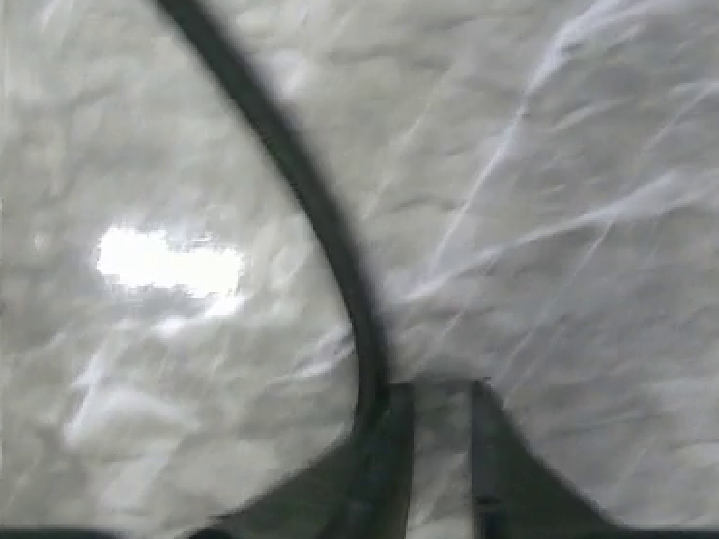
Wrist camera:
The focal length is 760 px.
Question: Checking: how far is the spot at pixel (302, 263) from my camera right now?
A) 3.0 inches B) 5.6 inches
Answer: B

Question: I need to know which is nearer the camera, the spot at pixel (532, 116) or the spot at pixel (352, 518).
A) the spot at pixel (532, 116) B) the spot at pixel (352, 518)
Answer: B

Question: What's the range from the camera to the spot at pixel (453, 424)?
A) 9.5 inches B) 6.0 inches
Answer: B

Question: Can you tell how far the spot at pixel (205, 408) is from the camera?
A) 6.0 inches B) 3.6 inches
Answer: A

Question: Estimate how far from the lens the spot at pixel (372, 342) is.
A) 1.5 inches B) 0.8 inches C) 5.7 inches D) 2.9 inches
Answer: C

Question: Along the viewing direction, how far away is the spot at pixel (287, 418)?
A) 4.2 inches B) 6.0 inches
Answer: B

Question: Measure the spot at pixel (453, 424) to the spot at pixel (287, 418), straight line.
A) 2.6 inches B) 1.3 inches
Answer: B

